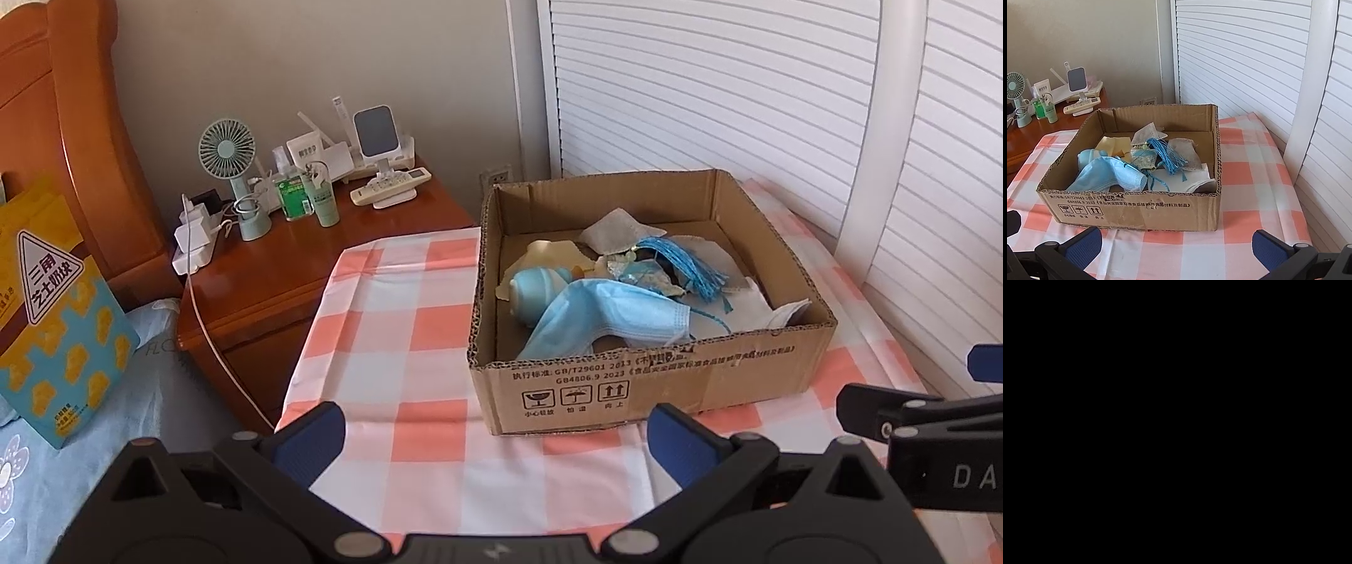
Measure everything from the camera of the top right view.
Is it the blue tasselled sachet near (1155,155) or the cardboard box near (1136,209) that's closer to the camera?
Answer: cardboard box
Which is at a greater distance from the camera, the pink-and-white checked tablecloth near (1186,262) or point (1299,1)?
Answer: point (1299,1)
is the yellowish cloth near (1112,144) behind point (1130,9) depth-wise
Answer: No
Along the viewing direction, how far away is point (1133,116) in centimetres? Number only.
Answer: 48.2
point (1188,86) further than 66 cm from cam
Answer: Yes
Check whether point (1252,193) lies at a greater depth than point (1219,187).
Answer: Yes
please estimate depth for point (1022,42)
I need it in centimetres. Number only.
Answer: 75.7
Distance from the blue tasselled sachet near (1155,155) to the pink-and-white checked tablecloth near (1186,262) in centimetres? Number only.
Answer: 17.8
